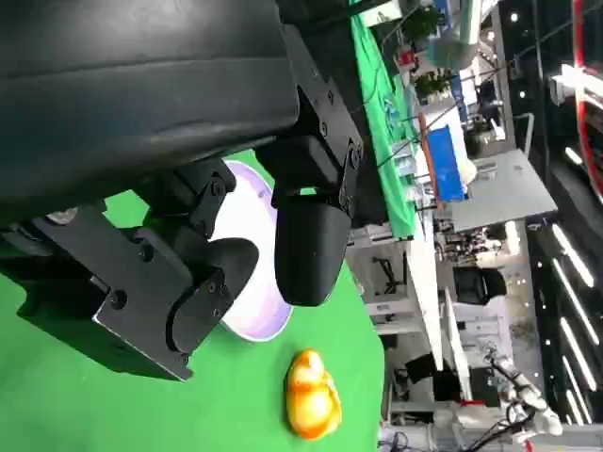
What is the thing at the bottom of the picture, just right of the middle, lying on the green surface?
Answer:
A shiny orange-yellow, bread-like item
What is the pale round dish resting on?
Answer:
A green surface
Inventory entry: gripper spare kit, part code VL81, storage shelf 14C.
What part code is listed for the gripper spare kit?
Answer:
VL81
How far does the surface at (454, 86) lie from the point of view of this shot? Report lengths in meters. Format: JSON
Answer:
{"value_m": 4.95}
Tell me the distance from the camera to the plate at (259, 315). Report lengths in meters. Format: JSON
Answer:
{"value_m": 0.42}
What depth does the camera see the surface at (553, 160) at? Report lengths in meters. Format: JSON
Answer:
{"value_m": 4.94}
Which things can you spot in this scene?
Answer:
Black gripper, pale round dish, orange-yellow item, green tabletop, black chair, ceiling lights
